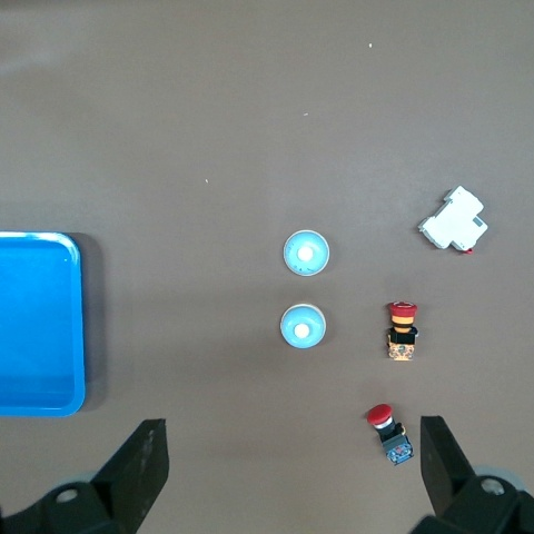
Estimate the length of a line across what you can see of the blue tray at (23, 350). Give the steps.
Actual size ≈ 26.6 cm
Opposite edges: (23, 233), (23, 415)
Apparent size = 415 − 233 = 182 px
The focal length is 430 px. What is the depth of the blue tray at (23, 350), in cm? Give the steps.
Distance = focal length × actual size ÷ apparent size = 430 × 26.6 ÷ 182 = 62.8 cm
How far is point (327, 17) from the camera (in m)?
0.58
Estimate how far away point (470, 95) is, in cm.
58.8
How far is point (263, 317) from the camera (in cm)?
62.2
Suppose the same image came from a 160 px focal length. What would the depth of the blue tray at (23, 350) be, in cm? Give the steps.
Distance = focal length × actual size ÷ apparent size = 160 × 26.6 ÷ 182 = 23.4 cm
